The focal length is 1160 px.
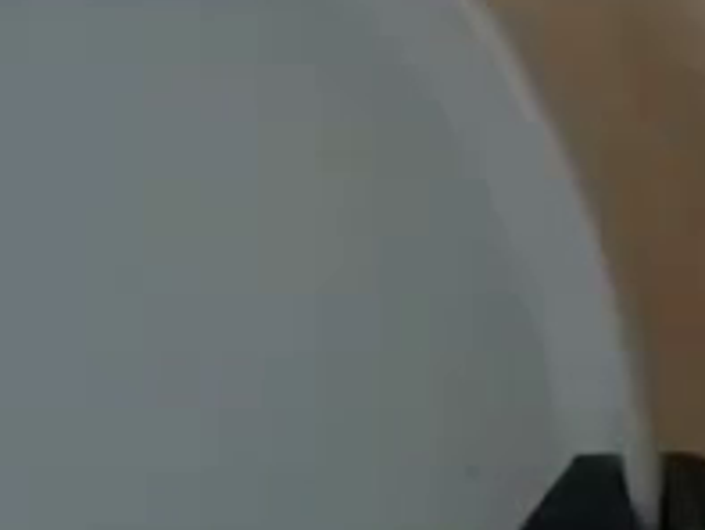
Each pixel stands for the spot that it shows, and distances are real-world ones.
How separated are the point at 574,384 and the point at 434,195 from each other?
26 millimetres

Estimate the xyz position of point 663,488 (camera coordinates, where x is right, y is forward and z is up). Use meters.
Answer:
(0.026, 0.094, -0.019)

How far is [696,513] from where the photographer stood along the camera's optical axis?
0.087 meters

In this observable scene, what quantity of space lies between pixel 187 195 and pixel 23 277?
0.026 m

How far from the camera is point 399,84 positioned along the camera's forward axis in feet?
0.421

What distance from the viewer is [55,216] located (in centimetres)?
15.1

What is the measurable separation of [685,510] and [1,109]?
101 millimetres

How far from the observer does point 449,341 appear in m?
0.127

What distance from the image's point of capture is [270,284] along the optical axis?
13.8 cm

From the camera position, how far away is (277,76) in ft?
0.443

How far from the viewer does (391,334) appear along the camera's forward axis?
0.131 metres

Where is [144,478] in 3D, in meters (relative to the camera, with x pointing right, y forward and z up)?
(-0.025, 0.147, -0.026)

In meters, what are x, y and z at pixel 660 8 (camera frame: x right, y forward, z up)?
(0.043, 0.157, 0.035)

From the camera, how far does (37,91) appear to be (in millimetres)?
150

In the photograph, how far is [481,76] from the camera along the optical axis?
12.3 centimetres

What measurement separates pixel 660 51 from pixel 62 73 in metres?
0.077

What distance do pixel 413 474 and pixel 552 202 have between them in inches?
1.35
